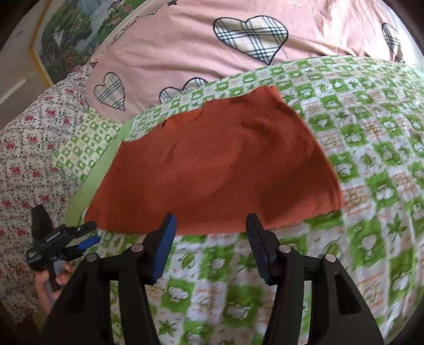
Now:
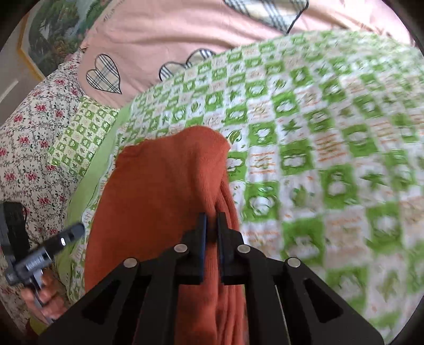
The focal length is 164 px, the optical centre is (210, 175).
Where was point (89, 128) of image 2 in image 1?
[93, 138]
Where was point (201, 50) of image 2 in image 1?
[195, 78]
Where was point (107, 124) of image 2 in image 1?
[110, 137]
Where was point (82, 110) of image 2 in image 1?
[88, 120]
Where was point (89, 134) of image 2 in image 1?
[93, 144]
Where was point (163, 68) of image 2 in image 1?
[163, 92]
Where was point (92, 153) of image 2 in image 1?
[94, 161]
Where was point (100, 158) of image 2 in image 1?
[101, 166]
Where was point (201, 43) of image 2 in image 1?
[196, 73]
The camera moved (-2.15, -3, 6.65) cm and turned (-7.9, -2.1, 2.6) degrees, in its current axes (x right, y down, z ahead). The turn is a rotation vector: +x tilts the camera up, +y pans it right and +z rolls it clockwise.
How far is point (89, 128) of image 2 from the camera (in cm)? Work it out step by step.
Same point in image 1: (93, 138)
Lens distortion: too large to triangulate
Depth by eye ≈ 52.6 cm
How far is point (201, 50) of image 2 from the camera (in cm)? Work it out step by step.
Same point in image 1: (195, 78)
Lens distortion: too large to triangulate
Depth by eye ≈ 35.0 cm
